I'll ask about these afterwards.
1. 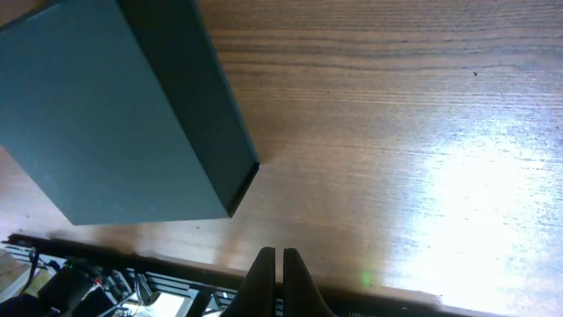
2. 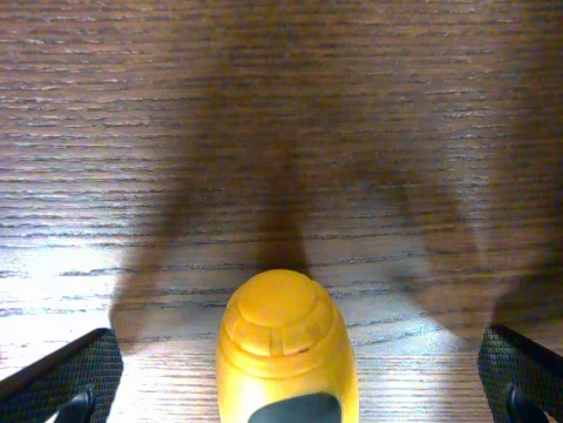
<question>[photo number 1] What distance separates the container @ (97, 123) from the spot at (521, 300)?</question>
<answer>0.461 meters</answer>
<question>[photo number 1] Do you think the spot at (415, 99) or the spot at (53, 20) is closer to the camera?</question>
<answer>The spot at (53, 20)</answer>
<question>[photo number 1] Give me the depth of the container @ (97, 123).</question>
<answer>0.217 meters</answer>
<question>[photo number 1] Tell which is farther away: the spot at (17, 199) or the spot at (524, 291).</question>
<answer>The spot at (17, 199)</answer>
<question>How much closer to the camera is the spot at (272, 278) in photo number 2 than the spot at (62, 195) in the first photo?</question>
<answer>0.210 meters</answer>
